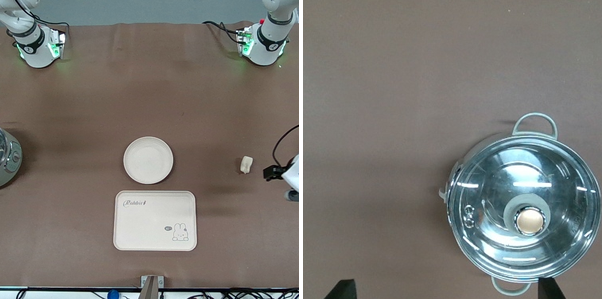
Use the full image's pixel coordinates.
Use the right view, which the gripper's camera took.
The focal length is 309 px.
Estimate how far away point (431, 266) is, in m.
0.646
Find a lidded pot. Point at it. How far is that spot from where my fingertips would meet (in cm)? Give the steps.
Where the fingertips would meet: at (447, 283), depth ≈ 16.4 cm
Lidded pot: at (525, 217), depth ≈ 43.6 cm
Ahead = object depth − fingertip depth = 43.6 − 16.4 = 27.2 cm
Right of the fingertips ≈ 9.3 cm
Down from the fingertips ≈ 0.5 cm
Distance = √(ahead² + right² + down²) = √(27.2² + 9.3² + 0.5²) = 28.8 cm
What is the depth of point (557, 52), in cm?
58.0
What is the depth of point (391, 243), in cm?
64.2
